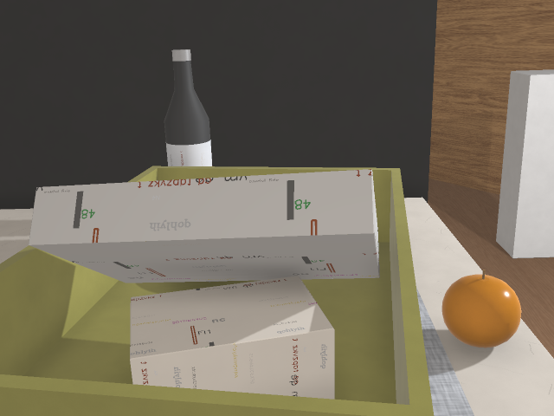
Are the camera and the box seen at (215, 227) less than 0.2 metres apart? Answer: no
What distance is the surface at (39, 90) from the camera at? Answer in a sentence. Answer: The range from the camera to the surface at (39, 90) is 1.099 metres.
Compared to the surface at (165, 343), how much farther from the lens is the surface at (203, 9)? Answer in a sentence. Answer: How much farther the surface at (203, 9) is than the surface at (165, 343) from the camera: 0.556 metres.
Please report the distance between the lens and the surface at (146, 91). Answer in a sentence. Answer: The camera is separated from the surface at (146, 91) by 1.098 metres.
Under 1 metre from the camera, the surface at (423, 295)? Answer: yes
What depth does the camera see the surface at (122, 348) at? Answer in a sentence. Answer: The surface at (122, 348) lies at roughly 0.638 metres from the camera.
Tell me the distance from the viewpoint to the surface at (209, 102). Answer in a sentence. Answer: Seen from the camera, the surface at (209, 102) lies at a depth of 1.104 metres.
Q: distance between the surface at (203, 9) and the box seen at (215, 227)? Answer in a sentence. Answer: The distance of the surface at (203, 9) from the box seen at (215, 227) is about 0.697 metres.
